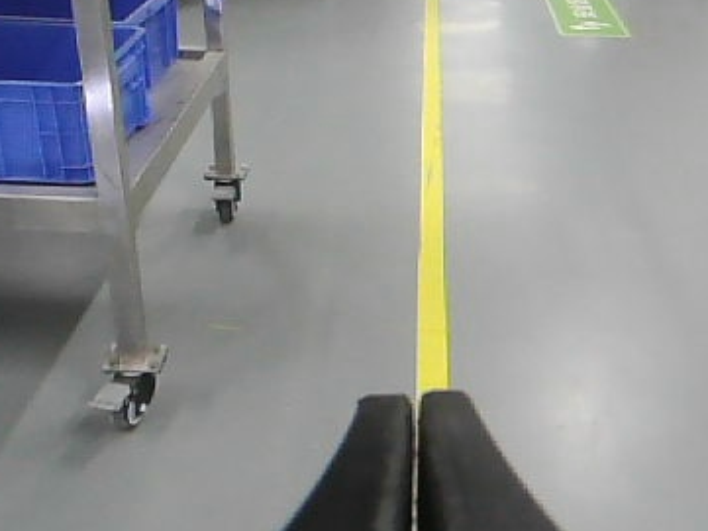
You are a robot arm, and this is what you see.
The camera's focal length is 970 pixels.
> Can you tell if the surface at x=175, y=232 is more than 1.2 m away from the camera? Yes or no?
yes
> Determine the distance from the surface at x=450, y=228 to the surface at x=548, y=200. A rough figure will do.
0.3 m
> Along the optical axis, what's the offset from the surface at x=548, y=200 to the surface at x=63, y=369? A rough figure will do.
-0.6 m
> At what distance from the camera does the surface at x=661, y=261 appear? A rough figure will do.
2.1 m
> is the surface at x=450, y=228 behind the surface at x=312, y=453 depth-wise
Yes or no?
yes
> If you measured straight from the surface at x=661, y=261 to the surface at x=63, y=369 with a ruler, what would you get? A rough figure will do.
1.2 m
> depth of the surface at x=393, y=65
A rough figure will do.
3.3 m
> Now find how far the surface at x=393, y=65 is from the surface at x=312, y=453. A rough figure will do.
2.0 m
